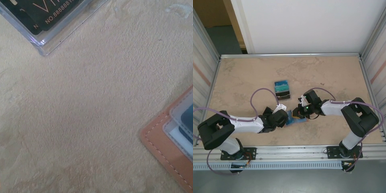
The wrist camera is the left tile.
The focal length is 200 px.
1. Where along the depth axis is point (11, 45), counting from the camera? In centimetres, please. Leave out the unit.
16.0
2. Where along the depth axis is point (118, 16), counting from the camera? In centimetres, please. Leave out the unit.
13.5
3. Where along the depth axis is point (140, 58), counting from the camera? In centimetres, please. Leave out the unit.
12.2
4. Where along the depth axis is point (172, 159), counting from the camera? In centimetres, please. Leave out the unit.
10.2
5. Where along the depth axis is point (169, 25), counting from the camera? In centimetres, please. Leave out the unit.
12.2
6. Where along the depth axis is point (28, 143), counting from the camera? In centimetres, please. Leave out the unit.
13.2
